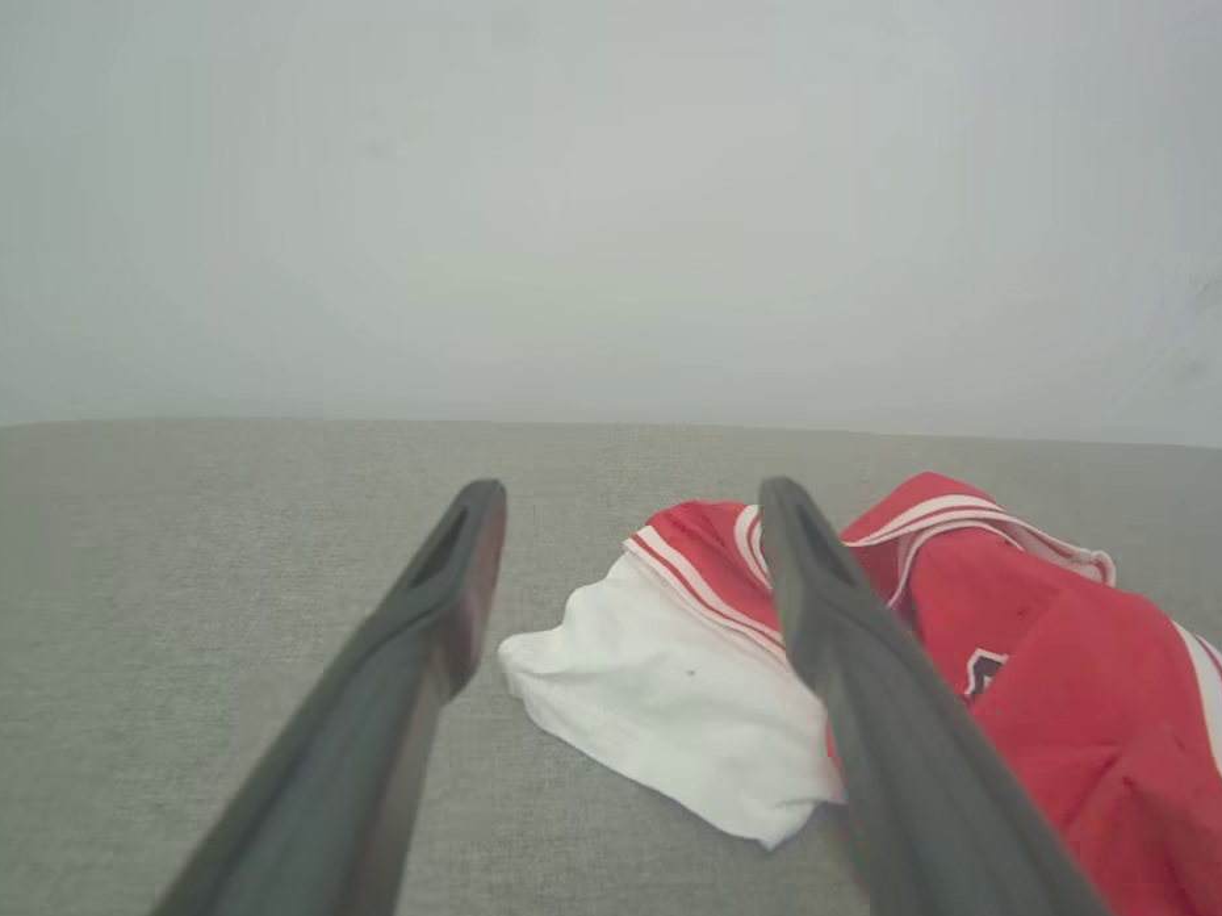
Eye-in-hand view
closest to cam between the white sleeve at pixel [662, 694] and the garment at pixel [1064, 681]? The garment sits closer.
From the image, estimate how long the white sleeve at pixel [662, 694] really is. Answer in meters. Roughly 0.108 m at its longest.
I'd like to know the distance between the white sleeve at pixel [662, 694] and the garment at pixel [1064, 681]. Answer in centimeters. My estimate is 12.9 cm.
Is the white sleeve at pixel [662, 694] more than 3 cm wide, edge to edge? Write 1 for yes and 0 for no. 1
